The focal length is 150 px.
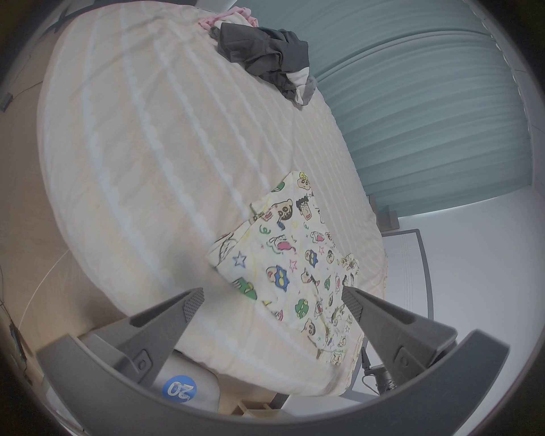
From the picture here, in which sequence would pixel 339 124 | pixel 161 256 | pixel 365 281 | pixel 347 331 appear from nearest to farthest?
pixel 161 256 → pixel 347 331 → pixel 365 281 → pixel 339 124

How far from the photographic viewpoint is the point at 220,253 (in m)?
0.186

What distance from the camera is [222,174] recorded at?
225mm

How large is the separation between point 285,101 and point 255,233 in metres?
0.499

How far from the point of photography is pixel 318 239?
38.4 centimetres

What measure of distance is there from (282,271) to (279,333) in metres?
0.132

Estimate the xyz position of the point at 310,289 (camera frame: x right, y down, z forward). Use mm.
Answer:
(89, 164, 313)

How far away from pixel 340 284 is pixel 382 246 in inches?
27.44

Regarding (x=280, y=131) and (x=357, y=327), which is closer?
(x=280, y=131)

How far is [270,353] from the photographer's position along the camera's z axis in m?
0.220

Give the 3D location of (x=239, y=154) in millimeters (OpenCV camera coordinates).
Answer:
(-60, -117, 256)

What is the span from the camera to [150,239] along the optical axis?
139 millimetres

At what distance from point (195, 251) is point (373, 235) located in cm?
106.0

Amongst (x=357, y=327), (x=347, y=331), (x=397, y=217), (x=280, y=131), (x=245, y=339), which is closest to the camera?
(x=245, y=339)

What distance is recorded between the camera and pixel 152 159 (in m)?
0.149

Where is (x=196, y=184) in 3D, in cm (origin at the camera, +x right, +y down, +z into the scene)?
(-10.6, -4.8, 19.1)

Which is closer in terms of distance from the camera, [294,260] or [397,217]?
[294,260]

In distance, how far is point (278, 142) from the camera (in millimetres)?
351

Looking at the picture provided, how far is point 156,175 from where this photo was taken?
15.2 centimetres

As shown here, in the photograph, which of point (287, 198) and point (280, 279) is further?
point (287, 198)

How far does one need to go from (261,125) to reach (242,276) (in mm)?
332

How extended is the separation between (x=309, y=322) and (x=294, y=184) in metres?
0.341

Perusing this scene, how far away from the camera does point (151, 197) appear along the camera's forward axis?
146mm
